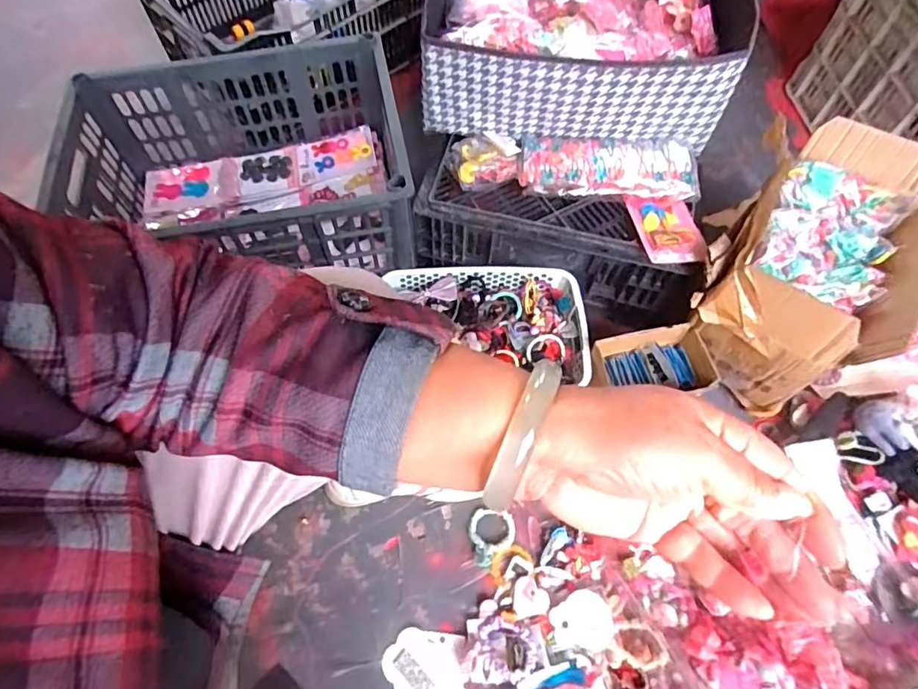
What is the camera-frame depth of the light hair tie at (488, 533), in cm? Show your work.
Edges: (485, 508), (485, 567)
Actual size parallel to the image plane: about 7.7 cm
Size in the image = 567 - 508 = 59 px
Focal length: about 540 px
Depth = focal length * actual size / size in the image = 540 * 7.7 / 59 = 70.5 cm
